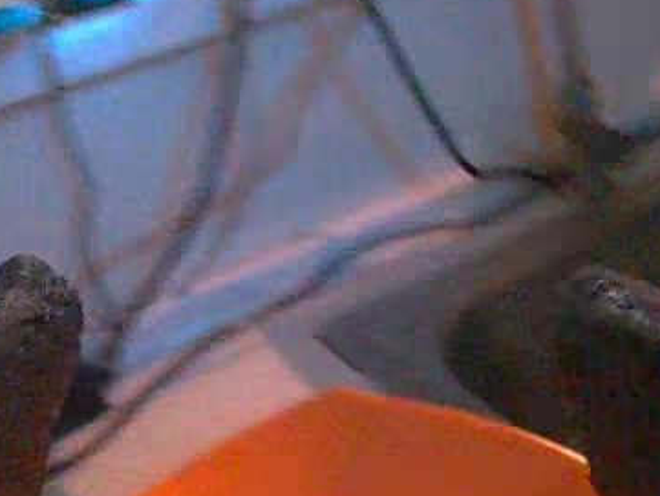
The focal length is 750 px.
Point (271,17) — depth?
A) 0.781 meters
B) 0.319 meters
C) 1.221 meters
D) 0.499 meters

D

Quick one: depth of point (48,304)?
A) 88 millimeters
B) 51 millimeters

A

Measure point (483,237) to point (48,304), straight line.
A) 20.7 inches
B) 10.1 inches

A

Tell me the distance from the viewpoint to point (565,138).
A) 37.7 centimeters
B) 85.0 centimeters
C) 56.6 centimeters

C

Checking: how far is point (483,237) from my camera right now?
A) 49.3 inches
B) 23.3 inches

B

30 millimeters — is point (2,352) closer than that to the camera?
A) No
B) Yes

A

